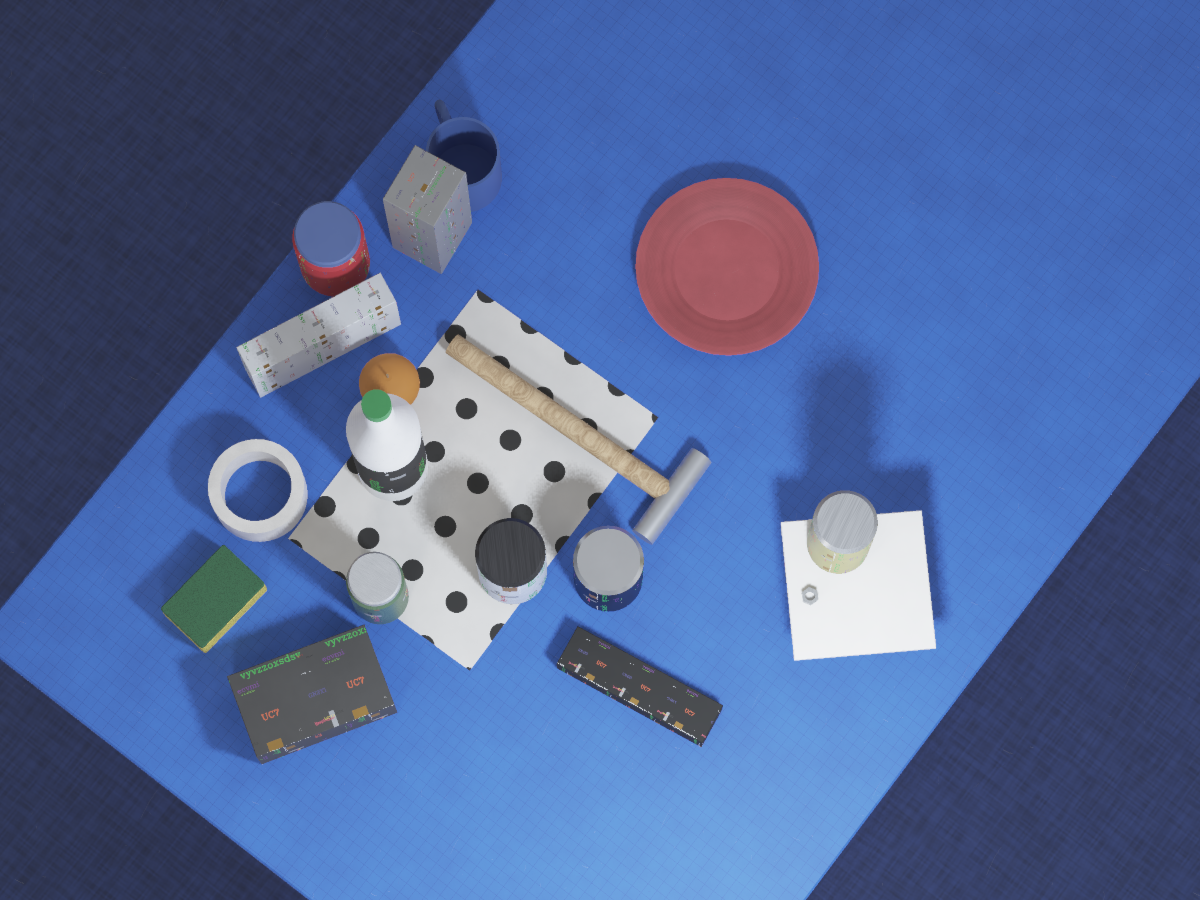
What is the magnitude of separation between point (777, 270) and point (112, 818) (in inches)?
52.90

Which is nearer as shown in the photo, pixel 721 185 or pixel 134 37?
pixel 721 185

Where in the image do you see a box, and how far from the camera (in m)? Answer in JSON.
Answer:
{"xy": [312, 694], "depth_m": 3.807}

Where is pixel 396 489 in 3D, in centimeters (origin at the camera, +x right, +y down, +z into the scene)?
(-21.6, 4.2, 385.6)

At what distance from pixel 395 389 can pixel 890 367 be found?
1.768 feet

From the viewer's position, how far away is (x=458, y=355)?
3.924m

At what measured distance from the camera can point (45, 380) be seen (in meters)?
4.894

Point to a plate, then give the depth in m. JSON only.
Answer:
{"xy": [727, 266], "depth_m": 3.965}

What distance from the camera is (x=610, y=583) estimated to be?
3783 mm

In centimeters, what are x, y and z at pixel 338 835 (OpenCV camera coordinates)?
(-27.6, 40.7, 383.7)

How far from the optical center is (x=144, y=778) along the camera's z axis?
15.682 ft

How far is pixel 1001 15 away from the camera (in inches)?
158.69

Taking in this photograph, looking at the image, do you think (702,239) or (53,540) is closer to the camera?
(702,239)

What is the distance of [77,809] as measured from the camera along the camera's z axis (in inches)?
187.85

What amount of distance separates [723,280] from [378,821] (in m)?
0.696

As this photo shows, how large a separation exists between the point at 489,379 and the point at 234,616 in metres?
0.375

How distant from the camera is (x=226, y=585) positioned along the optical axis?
12.649ft

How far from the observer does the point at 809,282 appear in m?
3.948
